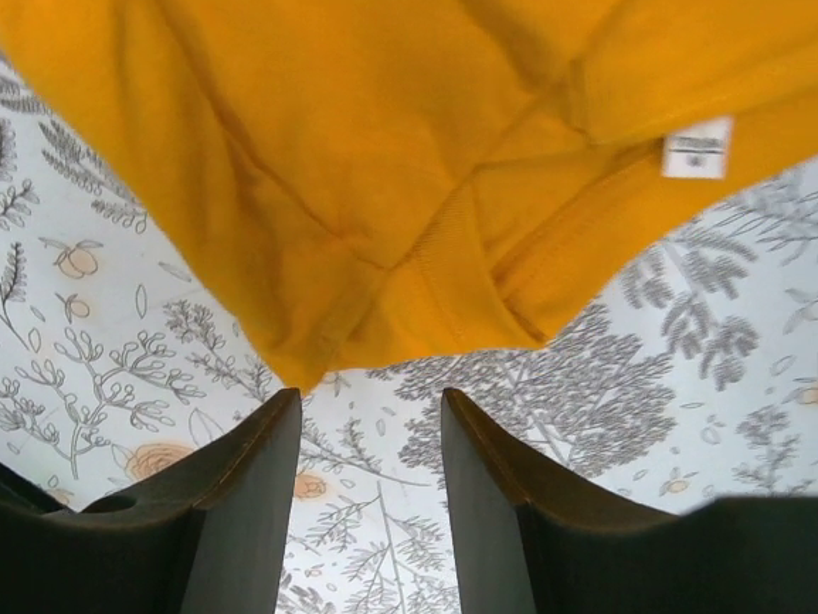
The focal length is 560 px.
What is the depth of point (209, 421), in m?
0.22
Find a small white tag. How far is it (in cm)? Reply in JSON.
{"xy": [696, 148], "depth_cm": 13.9}
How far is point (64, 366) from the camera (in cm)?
20.6
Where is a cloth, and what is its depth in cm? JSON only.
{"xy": [397, 172], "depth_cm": 14.4}
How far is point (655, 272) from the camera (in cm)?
17.3
